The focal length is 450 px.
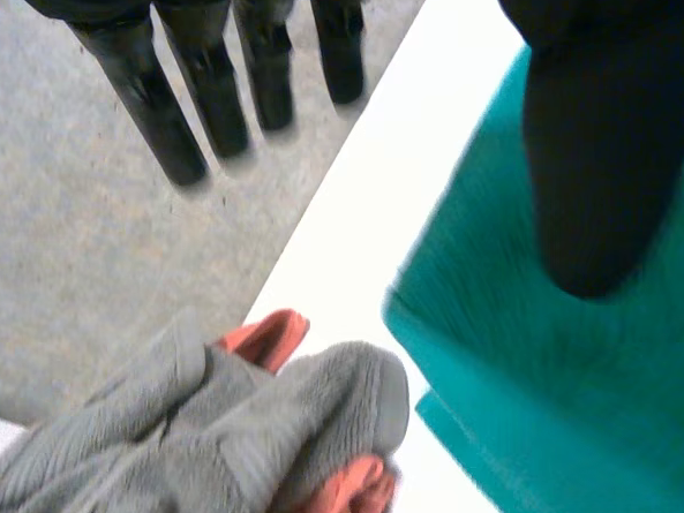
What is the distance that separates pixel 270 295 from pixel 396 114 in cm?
25.7

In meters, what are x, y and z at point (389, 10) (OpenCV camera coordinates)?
(0.064, -0.330, 0.602)

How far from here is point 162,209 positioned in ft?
1.85

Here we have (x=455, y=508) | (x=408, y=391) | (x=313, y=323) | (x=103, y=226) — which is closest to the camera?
(x=455, y=508)

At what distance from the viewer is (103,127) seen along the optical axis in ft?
1.74

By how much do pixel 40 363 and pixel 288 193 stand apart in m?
0.37

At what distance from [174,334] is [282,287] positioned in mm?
168

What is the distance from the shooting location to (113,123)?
533 millimetres

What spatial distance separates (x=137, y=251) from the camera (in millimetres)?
565

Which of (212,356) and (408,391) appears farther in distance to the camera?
(212,356)

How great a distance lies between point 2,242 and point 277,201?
32.1 centimetres

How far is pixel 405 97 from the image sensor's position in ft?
1.51

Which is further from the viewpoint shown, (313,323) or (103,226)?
(103,226)

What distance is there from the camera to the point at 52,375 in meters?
0.56

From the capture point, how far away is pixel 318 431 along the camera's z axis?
0.652 feet

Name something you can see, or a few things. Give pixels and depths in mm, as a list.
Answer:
- orange cloth [268, 334]: 388 mm

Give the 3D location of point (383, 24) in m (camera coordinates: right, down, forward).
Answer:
(0.056, -0.312, 0.603)

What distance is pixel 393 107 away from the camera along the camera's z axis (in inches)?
18.87
